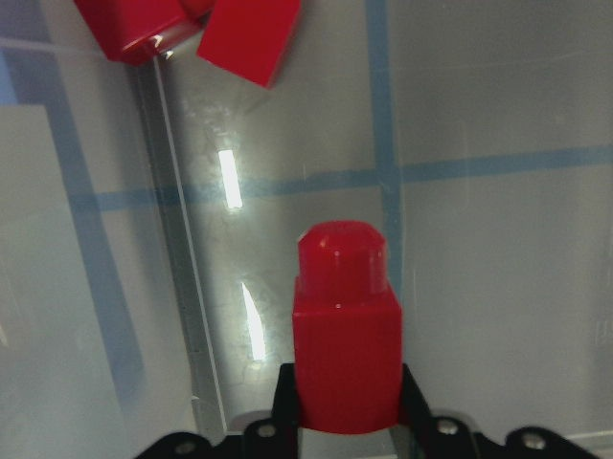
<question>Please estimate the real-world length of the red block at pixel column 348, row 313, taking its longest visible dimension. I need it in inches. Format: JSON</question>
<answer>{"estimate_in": 2.5}</answer>
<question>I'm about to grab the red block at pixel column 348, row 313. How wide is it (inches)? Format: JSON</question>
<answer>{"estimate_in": 1.2}</answer>
